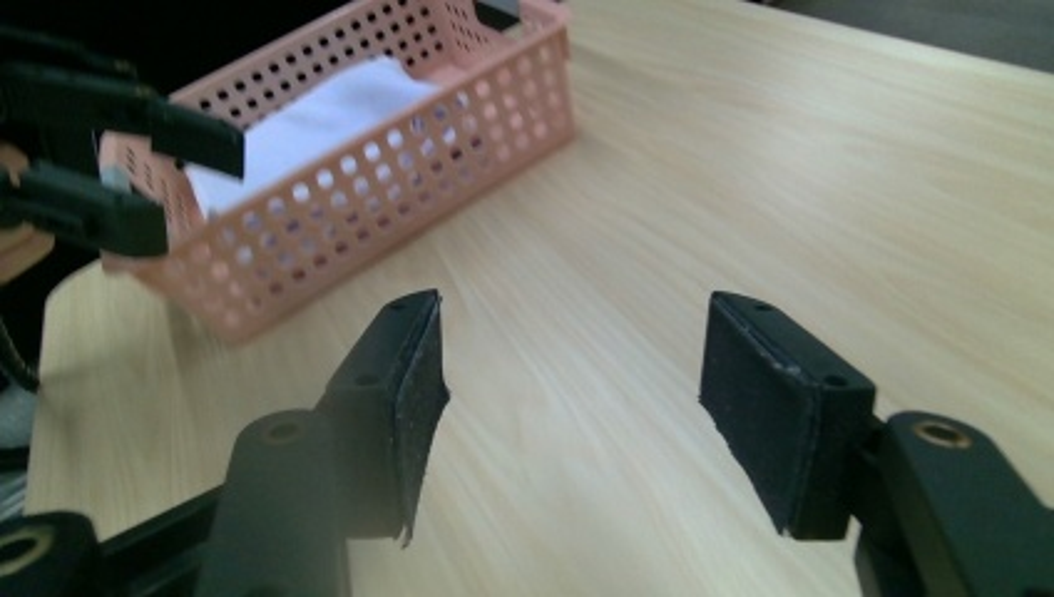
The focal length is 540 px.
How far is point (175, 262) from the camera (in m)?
0.283
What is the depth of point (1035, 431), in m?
0.194
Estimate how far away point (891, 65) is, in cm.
34.4
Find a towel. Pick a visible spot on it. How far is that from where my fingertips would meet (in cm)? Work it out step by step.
Where the fingertips would meet: pixel (568, 329), depth ≈ 11.2 cm
Towel: pixel (321, 113), depth ≈ 42.2 cm
Forward = object depth - fingertip depth = 42.2 - 11.2 = 31.0 cm
Right of the fingertips ≈ -16.9 cm
Down from the fingertips ≈ -15.1 cm
Straight-line distance = √(forward² + right² + down²) = √(31.0² + (-16.9)² + (-15.1)²) = 38.4 cm
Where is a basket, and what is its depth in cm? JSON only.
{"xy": [411, 175], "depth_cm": 33.3}
